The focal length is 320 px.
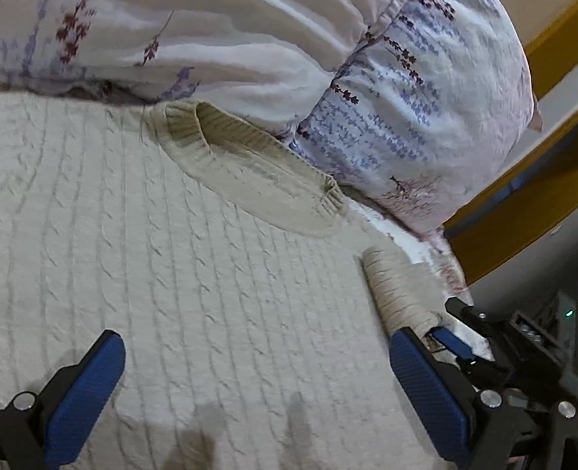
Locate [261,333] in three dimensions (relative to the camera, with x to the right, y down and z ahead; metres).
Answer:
(-0.016, 0.059, 0.184)

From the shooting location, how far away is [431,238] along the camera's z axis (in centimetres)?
62.3

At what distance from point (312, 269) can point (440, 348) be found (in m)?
0.151

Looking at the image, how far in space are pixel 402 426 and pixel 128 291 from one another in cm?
23.5

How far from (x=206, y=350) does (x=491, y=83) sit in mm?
468

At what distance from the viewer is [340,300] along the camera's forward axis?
26.2 cm

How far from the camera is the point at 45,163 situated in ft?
0.445

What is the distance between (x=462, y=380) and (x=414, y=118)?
34.7 centimetres

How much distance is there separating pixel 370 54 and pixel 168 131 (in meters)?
0.240

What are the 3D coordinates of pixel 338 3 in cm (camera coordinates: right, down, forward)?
(4.6, -19.4, 21.6)

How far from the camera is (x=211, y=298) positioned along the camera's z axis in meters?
0.174

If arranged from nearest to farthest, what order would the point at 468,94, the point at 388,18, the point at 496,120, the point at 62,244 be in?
the point at 62,244 → the point at 388,18 → the point at 468,94 → the point at 496,120

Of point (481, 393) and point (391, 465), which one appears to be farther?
point (391, 465)

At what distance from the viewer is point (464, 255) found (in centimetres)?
172.0

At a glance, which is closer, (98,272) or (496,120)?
(98,272)

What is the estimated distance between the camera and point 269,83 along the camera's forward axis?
0.235m

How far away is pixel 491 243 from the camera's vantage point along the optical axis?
160.4 centimetres

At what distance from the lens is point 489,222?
5.342ft

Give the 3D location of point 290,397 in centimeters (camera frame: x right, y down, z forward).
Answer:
(0.2, 9.4, 16.9)

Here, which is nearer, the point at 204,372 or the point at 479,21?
the point at 204,372

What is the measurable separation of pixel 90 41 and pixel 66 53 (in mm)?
18

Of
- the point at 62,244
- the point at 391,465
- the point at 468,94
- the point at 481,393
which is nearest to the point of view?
the point at 481,393

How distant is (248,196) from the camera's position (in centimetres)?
25.3
